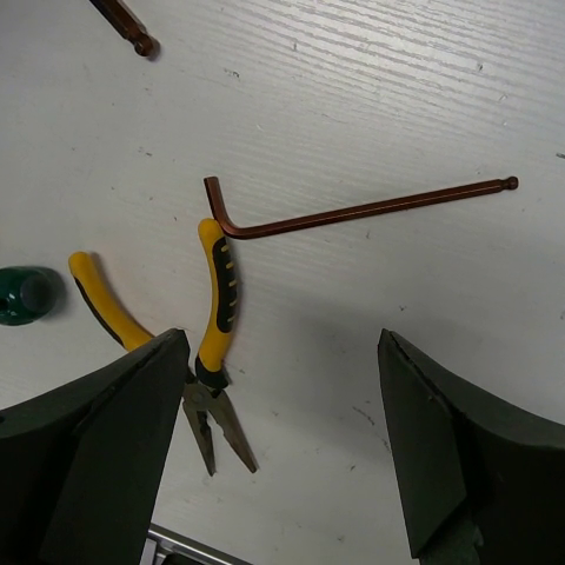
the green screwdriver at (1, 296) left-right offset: left: 15.7 cm
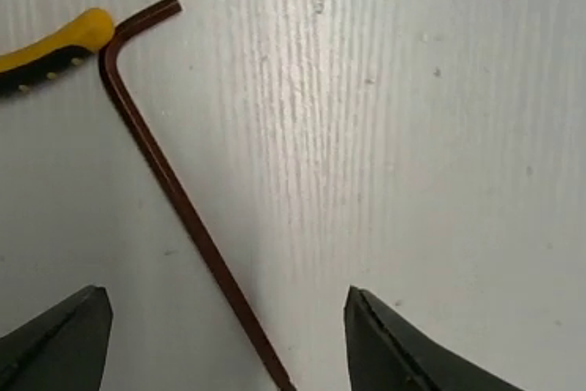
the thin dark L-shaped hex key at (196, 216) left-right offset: left: 1.3 cm
